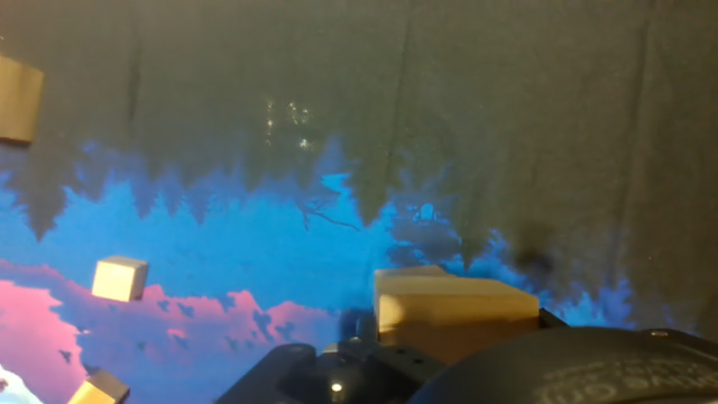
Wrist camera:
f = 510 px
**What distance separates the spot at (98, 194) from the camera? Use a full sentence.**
From the viewpoint of this photo, the spot at (98, 194) is 17.3 in away.

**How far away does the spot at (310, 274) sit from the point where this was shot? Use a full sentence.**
The photo places the spot at (310, 274) at a depth of 17.8 in.

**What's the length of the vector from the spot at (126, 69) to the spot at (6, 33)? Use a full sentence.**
The 3D distance between the spot at (126, 69) and the spot at (6, 33) comes to 4.1 in.

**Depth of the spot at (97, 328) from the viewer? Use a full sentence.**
The depth of the spot at (97, 328) is 17.4 in.

